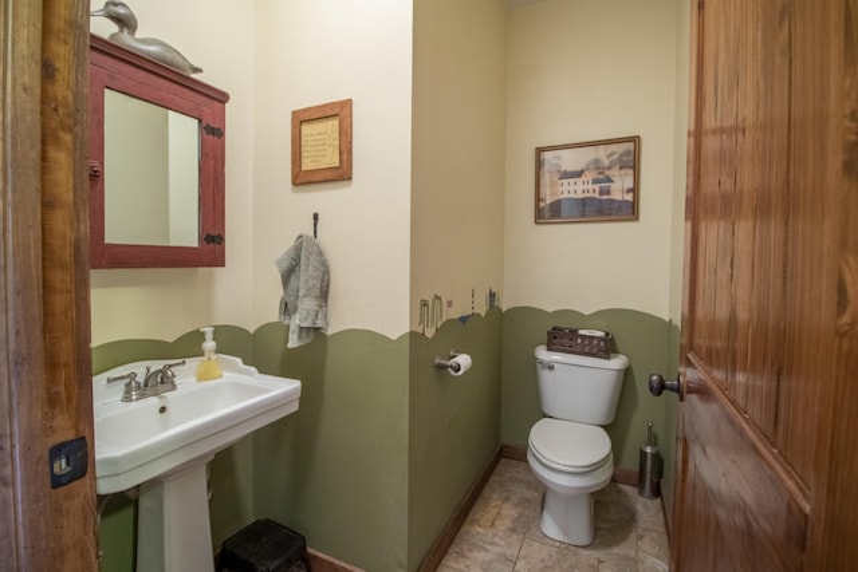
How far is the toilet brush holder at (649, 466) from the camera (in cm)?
192.5
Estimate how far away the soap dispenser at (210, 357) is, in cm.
131.8
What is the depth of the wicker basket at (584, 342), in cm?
198.7
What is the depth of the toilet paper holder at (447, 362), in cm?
148.3
